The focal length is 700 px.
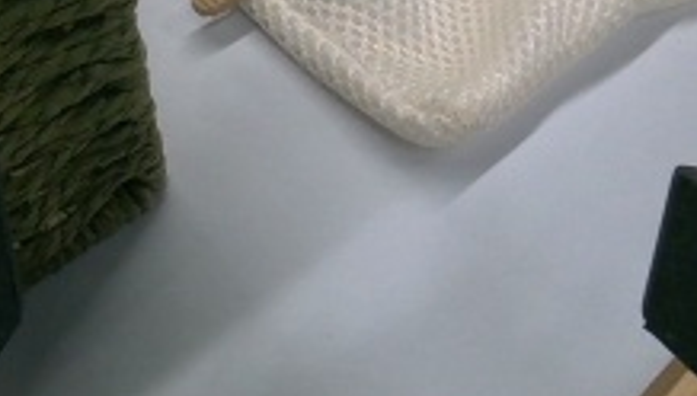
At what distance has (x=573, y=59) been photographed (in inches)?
7.12

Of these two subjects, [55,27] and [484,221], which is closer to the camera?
[55,27]

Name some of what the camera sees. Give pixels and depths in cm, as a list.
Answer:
- mat (324, 352): 14.0 cm

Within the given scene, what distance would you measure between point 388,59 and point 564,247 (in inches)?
2.40

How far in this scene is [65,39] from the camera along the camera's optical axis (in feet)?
0.349

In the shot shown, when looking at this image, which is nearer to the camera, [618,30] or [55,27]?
[55,27]

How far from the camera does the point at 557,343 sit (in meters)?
0.147

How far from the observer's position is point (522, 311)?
5.91 inches

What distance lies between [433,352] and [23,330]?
0.273ft

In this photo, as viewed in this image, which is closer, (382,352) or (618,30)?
(382,352)

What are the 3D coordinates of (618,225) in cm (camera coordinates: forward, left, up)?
(16.5, -6.1, -0.6)

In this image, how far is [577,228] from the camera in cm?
16.3

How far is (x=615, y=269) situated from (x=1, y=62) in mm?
130

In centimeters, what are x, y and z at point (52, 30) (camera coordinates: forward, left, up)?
(10.4, 4.6, 2.6)

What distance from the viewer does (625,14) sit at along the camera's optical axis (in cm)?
18.5

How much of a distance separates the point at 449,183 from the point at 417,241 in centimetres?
1.8

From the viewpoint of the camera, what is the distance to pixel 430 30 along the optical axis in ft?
0.589

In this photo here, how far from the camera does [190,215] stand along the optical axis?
0.153 metres
